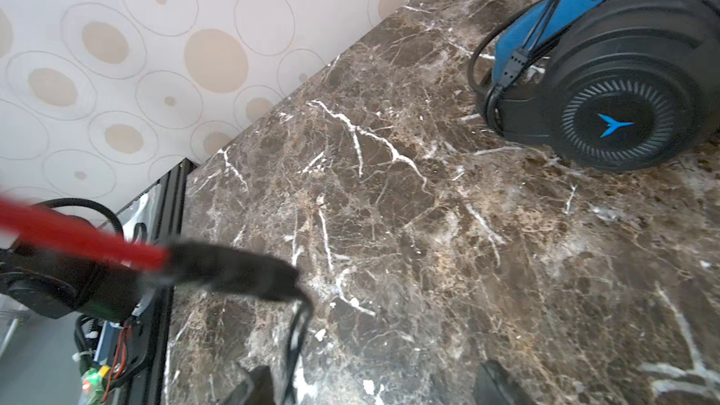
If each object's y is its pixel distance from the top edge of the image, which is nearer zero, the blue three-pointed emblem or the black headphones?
the black headphones
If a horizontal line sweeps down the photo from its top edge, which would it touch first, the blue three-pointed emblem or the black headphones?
the black headphones
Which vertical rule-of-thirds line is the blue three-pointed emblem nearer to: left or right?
right
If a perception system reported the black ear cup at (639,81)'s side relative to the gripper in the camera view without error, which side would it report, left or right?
right
